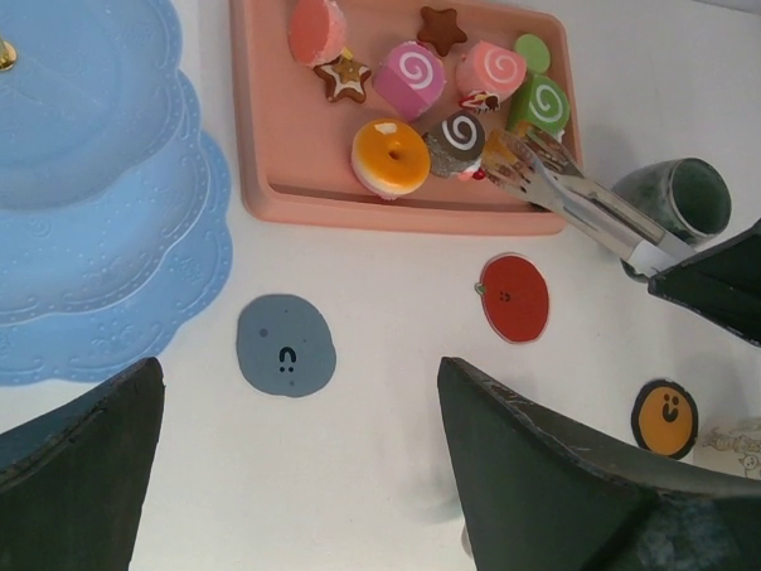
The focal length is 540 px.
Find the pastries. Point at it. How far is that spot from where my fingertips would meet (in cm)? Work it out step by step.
Where the fingertips would meet: at (300, 369), depth ≈ 14.9 cm
Pastries: at (389, 158), depth ≈ 45.5 cm
Forward = object depth - fingertip depth = 45.5 - 14.9 = 30.6 cm
Right of the fingertips ≈ 7.2 cm
Down from the fingertips ≈ -14.1 cm
Total distance = √(forward² + right² + down²) = √(30.6² + 7.2² + (-14.1)²) = 34.5 cm
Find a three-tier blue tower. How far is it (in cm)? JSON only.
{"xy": [22, 252], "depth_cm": 30.6}
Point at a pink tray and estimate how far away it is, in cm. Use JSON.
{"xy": [274, 164], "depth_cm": 46.0}
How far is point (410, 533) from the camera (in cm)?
45.6
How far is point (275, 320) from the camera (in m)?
0.45
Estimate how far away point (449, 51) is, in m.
0.54
